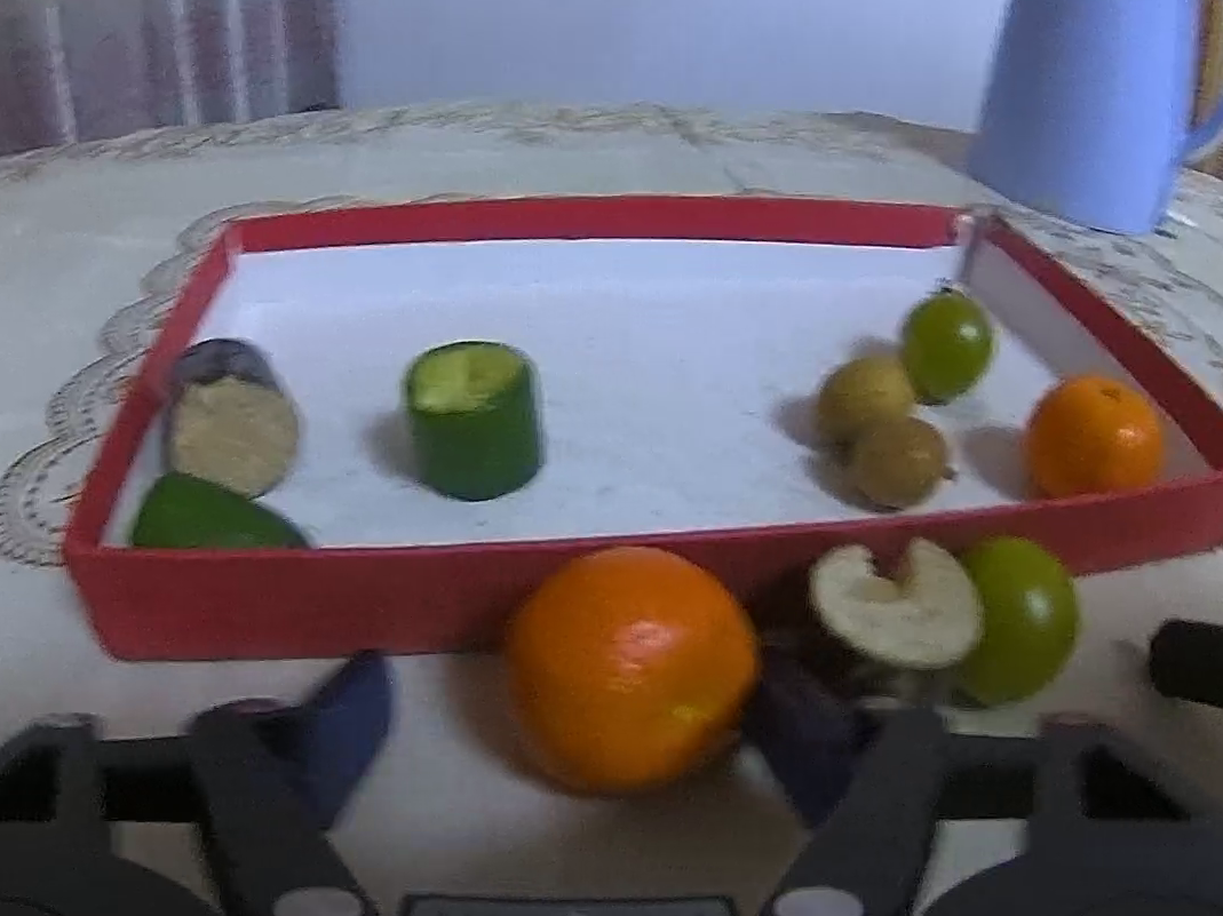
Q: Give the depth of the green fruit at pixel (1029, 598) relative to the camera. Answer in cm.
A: 15.3 cm.
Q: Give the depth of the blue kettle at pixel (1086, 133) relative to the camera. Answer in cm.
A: 44.9 cm.
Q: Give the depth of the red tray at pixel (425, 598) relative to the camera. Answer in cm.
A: 16.0 cm.
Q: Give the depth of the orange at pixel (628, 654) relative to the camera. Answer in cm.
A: 13.3 cm.
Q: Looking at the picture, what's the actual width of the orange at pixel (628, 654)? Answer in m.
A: 0.042 m.
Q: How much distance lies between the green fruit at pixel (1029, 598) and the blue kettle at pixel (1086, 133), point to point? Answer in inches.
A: 17.7 in.
